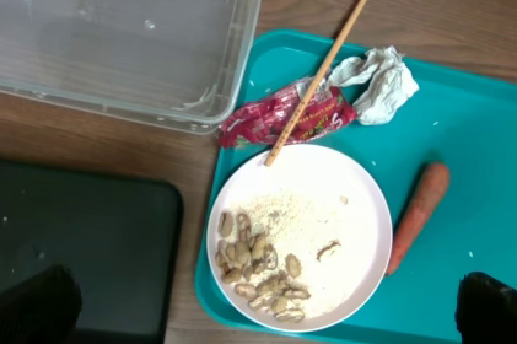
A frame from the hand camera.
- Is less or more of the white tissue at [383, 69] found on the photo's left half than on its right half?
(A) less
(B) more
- A
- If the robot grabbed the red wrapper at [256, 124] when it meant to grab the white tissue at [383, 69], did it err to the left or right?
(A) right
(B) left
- B
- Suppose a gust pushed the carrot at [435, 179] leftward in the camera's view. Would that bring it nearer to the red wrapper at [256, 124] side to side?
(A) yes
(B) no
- A
